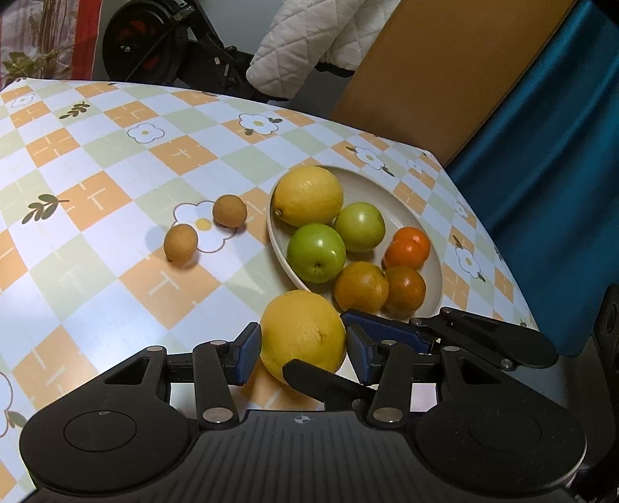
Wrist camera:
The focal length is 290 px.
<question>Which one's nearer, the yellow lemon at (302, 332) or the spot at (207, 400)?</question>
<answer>the spot at (207, 400)</answer>
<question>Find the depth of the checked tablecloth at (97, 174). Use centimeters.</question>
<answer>approx. 21.2 cm</answer>
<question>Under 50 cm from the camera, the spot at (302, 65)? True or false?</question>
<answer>false</answer>
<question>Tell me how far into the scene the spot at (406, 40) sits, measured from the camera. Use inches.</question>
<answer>approx. 17.6 in</answer>
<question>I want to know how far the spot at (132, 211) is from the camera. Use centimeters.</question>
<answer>approx. 21.1 cm</answer>
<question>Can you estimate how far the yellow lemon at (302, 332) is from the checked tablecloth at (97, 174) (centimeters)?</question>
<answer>approx. 23.5 cm</answer>
